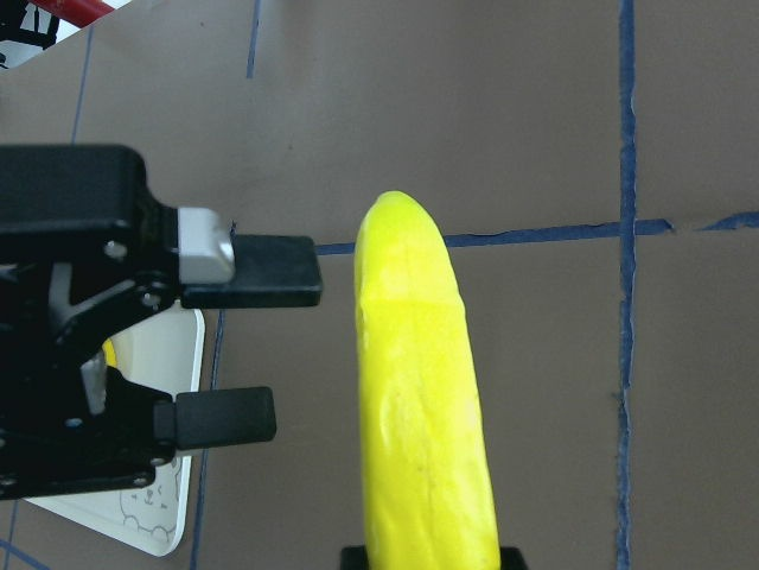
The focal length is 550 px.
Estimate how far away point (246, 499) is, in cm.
52.1
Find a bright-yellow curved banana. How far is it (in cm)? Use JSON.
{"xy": [428, 492], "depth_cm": 11.8}
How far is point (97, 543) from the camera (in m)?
0.644
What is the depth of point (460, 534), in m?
0.115
